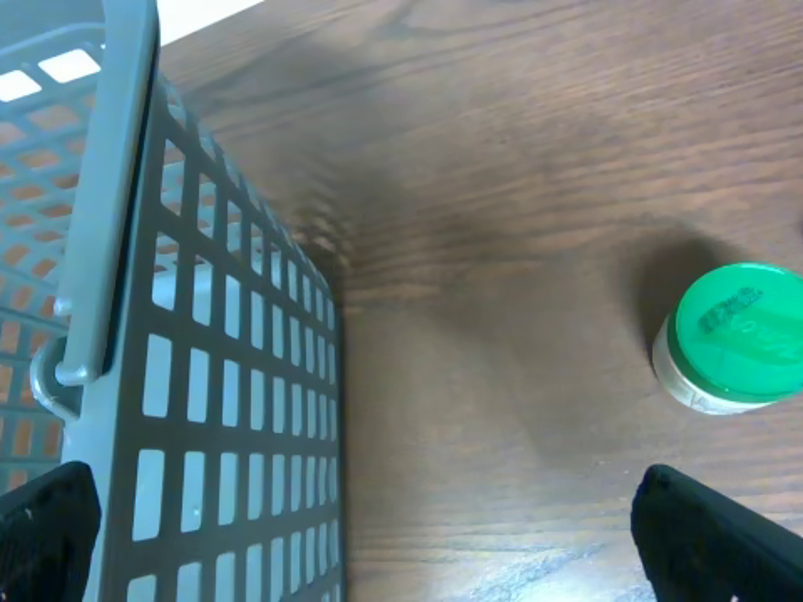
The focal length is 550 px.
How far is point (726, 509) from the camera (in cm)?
7.4
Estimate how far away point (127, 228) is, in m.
0.143
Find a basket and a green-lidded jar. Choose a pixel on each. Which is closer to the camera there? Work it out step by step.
Basket: pixel (82, 315), depth ≈ 13.0 cm
Green-lidded jar: pixel (748, 340), depth ≈ 25.1 cm
Comparison: 13.0 < 25.1
Answer: basket
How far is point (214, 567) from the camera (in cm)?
19.2
